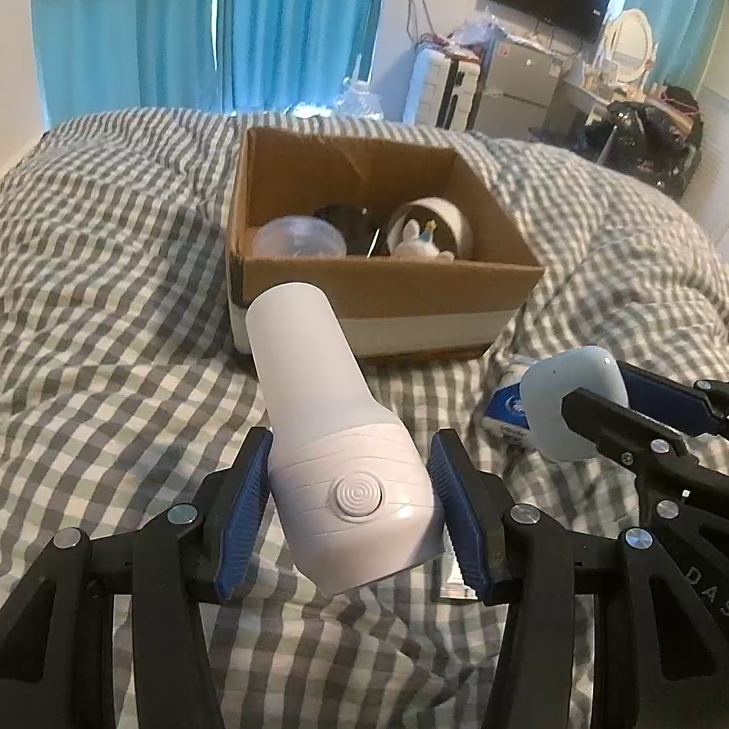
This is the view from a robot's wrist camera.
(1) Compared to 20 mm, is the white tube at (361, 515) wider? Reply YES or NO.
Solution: YES
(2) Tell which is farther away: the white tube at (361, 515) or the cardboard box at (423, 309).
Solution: cardboard box
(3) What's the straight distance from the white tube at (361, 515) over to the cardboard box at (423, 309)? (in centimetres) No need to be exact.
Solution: 20
